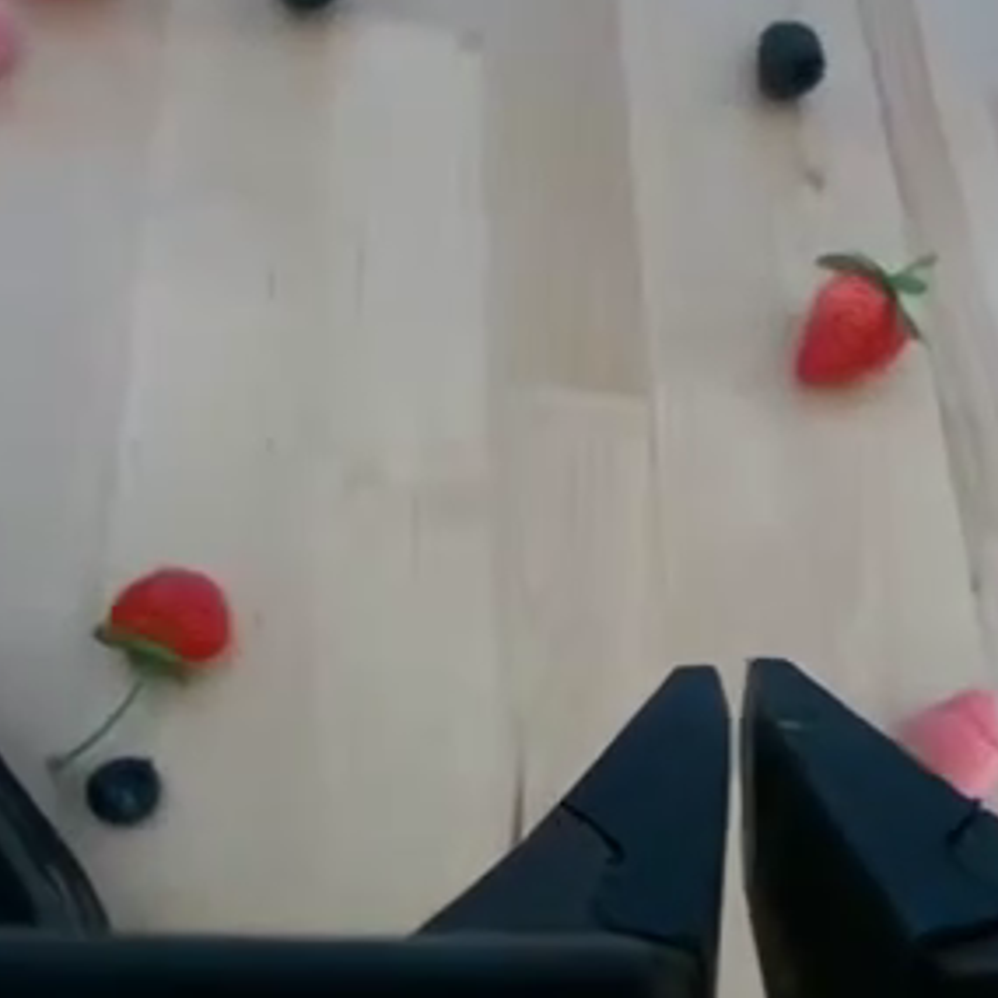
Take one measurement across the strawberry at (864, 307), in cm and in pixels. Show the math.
Real size ≈ 3.6 cm
Edges: (847, 384), (874, 264)
Size in the image = √((874 - 847)² + (384 - 264)²) = 123 px
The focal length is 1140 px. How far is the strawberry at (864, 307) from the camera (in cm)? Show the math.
Distance from the camera = focal length · real size / size in the image = 1140 · 3.6 / 123 = 33.4 cm
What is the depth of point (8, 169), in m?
0.310
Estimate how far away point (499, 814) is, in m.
0.278
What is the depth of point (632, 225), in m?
0.359
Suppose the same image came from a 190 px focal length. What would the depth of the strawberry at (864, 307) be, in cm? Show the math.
Distance from the camera = focal length · real size / size in the image = 190 · 3.6 / 123 = 5.6 cm
